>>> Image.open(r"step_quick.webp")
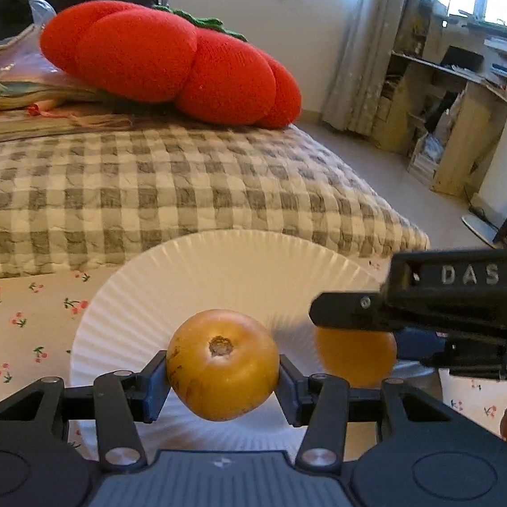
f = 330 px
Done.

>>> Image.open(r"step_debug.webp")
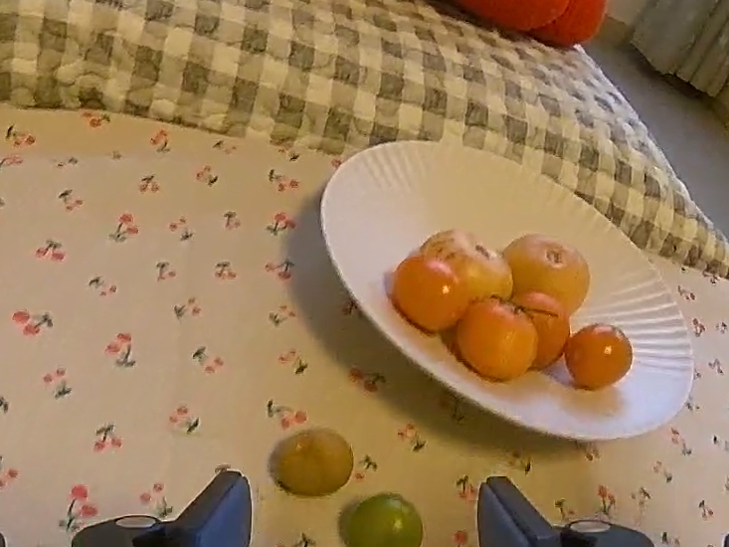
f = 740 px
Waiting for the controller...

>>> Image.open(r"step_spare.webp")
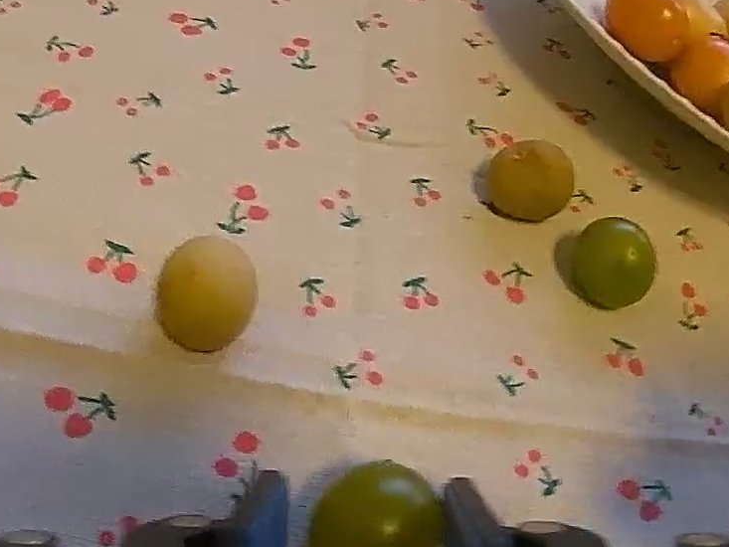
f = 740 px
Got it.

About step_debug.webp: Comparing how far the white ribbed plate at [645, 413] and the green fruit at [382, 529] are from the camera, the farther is the white ribbed plate.
